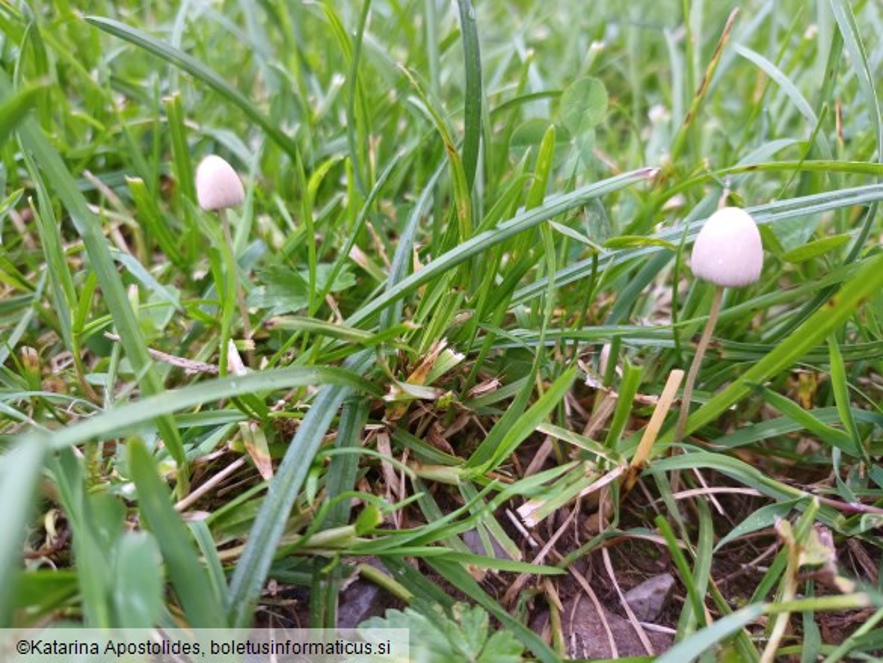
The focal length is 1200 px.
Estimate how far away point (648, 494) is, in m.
0.256
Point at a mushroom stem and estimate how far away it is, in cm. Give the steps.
Pixel: (237, 284)
Endpoints: (222, 210), (252, 363)
Size in pixels = sqrt((252 - 222)^2 + (363 - 210)^2) = 156 px
Physical size ≈ 3.4 cm
Depth = focal length * physical size / size in pixels = 1200 * 3.4 / 156 = 26.2 cm
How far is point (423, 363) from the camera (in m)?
0.251
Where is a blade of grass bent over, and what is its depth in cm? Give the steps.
Pixel: (284, 499)
Endpoints: (230, 622), (363, 351)
Size in pixels = sqrt((363 - 230)^2 + (622 - 351)^2) = 302 px
Physical size ≈ 5.5 cm
Depth = focal length * physical size / size in pixels = 1200 * 5.5 / 302 = 21.9 cm
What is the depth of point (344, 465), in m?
0.238
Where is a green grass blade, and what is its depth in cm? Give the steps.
Pixel: (201, 396)
Endpoints: (53, 435), (364, 381)
Size in pixels = sqrt((364 - 53)^2 + (435 - 381)^2) = 316 px
Physical size ≈ 5.2 cm
Depth = focal length * physical size / size in pixels = 1200 * 5.2 / 316 = 19.7 cm
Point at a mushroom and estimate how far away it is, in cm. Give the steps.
Pixel: (726, 271)
Endpoints: (675, 440), (738, 210)
Size in pixels = sqrt((738 - 675)^2 + (440 - 210)^2) = 238 px
Physical size ≈ 4.5 cm
Depth = focal length * physical size / size in pixels = 1200 * 4.5 / 238 = 22.7 cm
